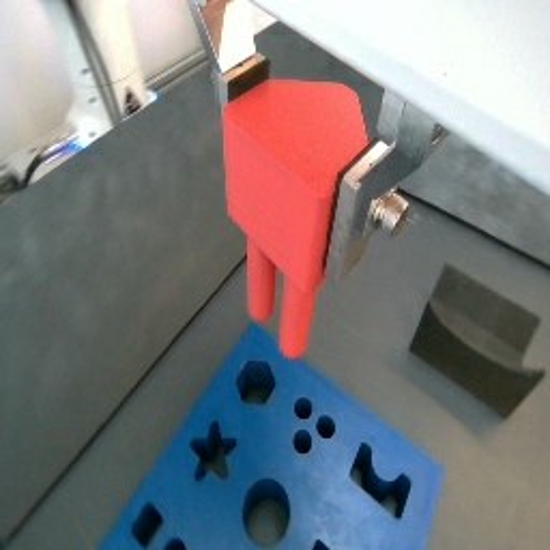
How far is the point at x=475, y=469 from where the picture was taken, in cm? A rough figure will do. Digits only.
36
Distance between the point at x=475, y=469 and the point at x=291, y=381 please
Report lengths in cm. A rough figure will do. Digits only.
21
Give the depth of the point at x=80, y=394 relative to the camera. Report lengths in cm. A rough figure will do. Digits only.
37
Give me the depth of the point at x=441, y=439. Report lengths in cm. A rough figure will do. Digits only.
38
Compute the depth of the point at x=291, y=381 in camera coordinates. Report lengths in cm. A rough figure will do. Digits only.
36
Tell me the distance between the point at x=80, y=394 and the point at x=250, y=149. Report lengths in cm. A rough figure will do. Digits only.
35
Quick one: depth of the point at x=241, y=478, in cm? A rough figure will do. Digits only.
31
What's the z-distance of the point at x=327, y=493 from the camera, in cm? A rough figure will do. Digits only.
30
